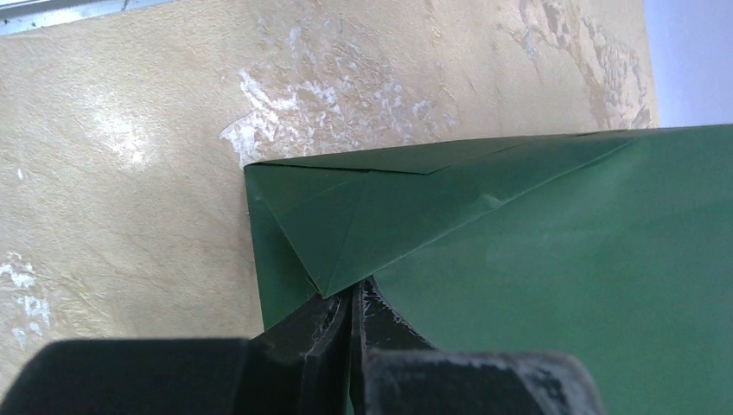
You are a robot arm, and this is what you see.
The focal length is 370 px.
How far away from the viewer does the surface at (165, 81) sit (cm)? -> ~14.2 centimetres.
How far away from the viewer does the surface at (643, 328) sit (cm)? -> ~19.2 centimetres.
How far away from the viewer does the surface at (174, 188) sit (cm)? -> ~14.6 centimetres.
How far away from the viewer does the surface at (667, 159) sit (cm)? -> ~18.4 centimetres.
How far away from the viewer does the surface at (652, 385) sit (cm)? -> ~19.5 centimetres.
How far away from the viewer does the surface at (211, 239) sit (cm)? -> ~15.4 centimetres.
